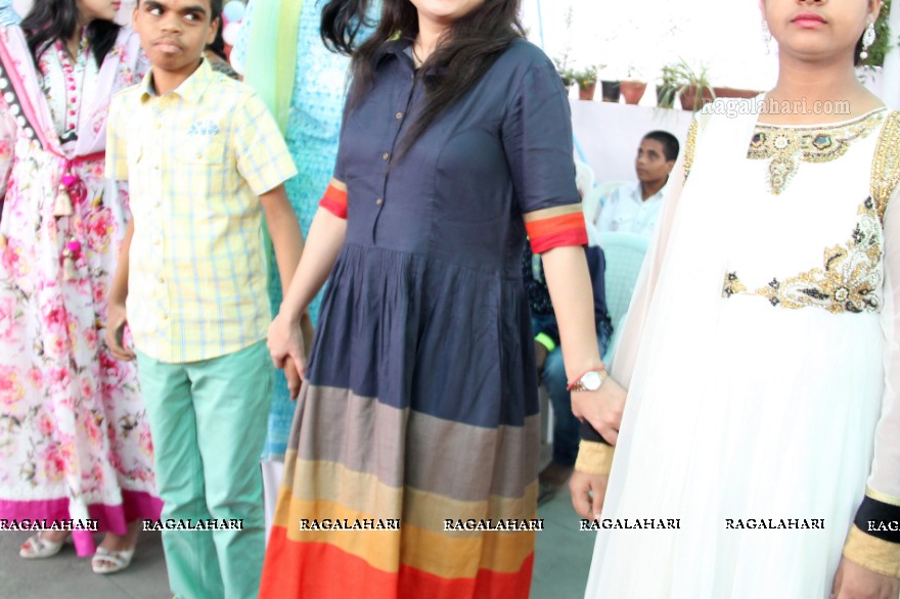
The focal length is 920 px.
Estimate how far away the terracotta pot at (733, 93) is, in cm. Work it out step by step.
Edges: (713, 91), (761, 93)
Actual size ≈ 31.1 cm
Size in pixels = √((761 - 713)² + (93 - 91)²) = 48 px
Depth = focal length · actual size / size in pixels = 920 · 31.1 / 48 = 596.1 cm
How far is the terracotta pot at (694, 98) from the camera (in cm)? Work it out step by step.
Edges: (679, 97), (713, 97)
Actual size ≈ 22.0 cm
Size in pixels = 713 - 679 = 34 px
Depth = focal length · actual size / size in pixels = 920 · 22.0 / 34 = 595.3 cm
